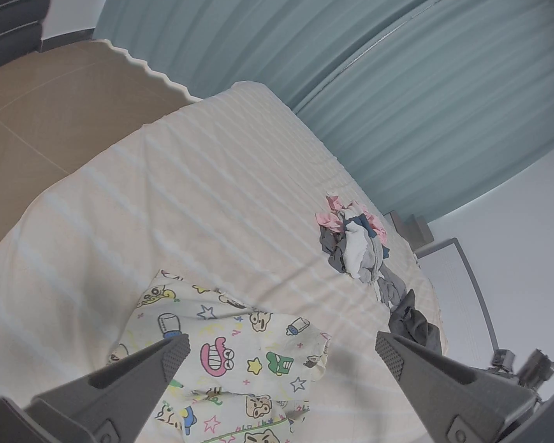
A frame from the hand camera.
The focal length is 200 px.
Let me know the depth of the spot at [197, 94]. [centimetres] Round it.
Roughly 130 cm
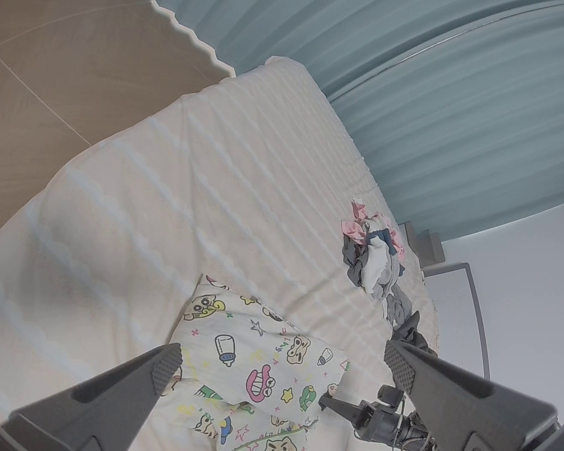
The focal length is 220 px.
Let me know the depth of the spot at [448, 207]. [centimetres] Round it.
Roughly 160 cm
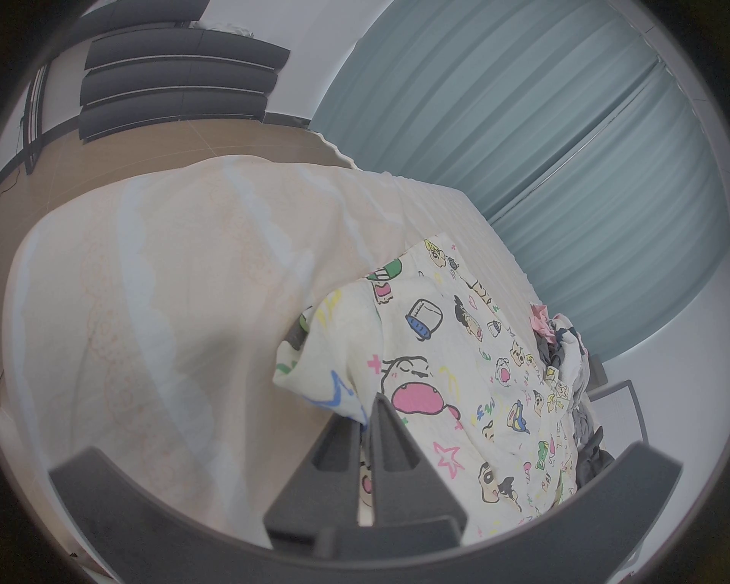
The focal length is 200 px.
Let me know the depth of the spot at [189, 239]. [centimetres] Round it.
Roughly 8 cm
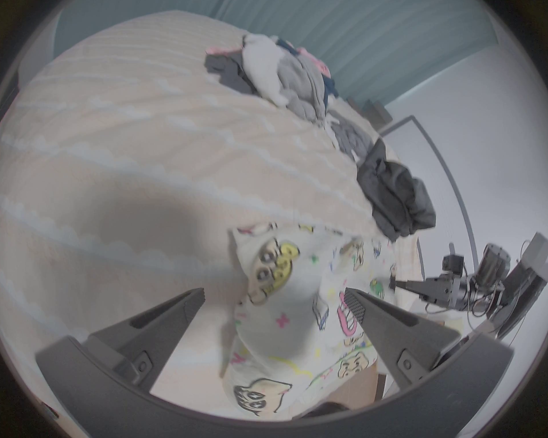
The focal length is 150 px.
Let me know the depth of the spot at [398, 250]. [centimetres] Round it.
Roughly 46 cm
